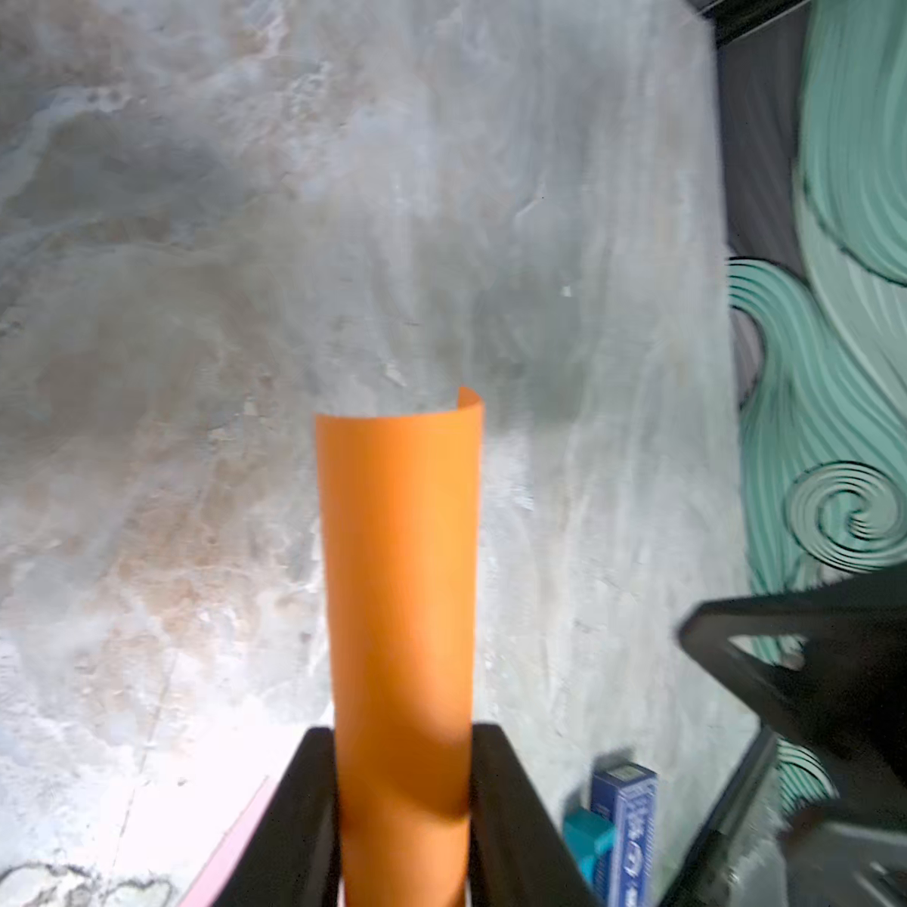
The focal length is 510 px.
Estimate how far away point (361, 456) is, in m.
0.065
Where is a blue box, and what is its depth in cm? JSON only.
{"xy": [621, 788], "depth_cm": 33.7}
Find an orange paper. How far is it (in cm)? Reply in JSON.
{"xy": [394, 467], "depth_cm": 6.4}
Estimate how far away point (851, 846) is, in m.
0.113
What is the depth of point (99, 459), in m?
0.163
